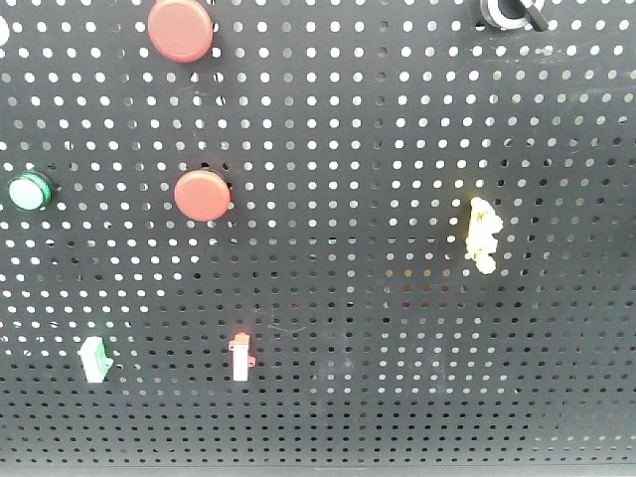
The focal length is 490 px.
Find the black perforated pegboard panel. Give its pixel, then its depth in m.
(353, 142), 0.353 m
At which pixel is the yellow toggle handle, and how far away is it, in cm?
(487, 222), 34.4 cm
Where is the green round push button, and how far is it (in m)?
(28, 191), 0.352 m
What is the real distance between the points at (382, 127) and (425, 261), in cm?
11.7
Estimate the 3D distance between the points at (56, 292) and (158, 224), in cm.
11.3
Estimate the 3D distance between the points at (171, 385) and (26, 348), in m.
0.130
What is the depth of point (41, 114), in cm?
34.2
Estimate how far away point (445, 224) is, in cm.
38.4
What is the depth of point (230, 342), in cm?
43.1
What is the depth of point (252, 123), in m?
0.347
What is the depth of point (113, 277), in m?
0.403
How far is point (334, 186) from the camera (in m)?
0.370
